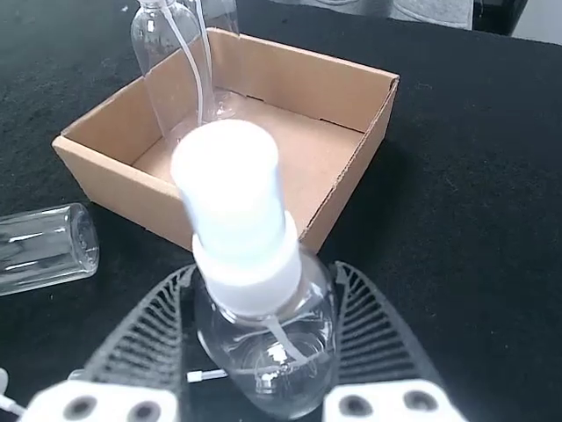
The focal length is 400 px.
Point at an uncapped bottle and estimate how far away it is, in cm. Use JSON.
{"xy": [44, 247], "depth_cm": 20.7}
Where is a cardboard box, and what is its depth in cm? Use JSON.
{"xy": [115, 180], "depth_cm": 21.6}
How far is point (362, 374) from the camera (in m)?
0.08
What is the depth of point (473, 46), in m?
0.35
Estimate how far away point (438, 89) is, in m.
0.32
